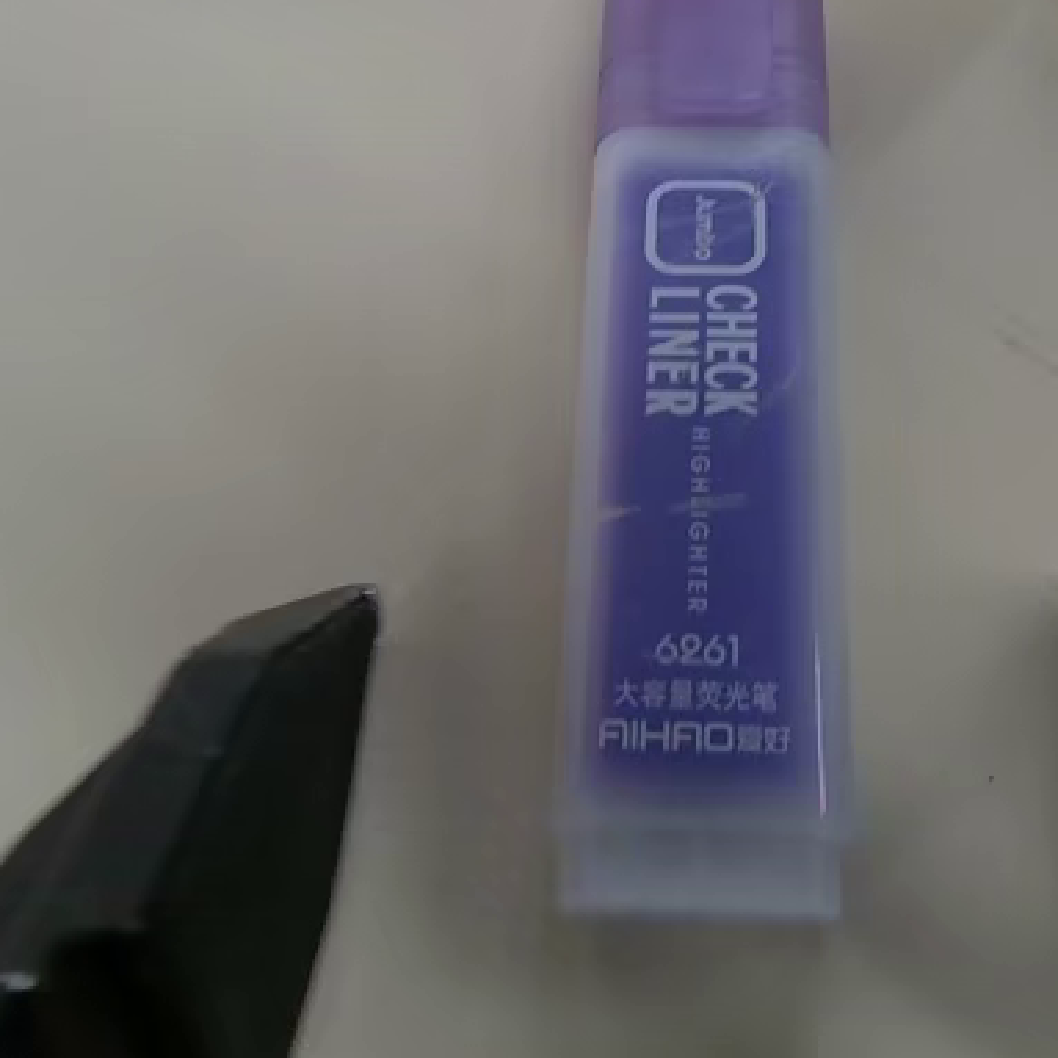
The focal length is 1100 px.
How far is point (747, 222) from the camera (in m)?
0.10
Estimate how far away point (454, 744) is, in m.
0.10
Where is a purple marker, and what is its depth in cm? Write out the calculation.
Pixel: (714, 429)
Opposite edges: (580, 405), (831, 415)
Apparent size = √((831 − 580)² + (415 − 405)²) = 251 px
Real size ≈ 2.3 cm
Distance from the camera = focal length × real size / apparent size = 1100 × 2.3 / 251 = 10.1 cm
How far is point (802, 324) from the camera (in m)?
0.10
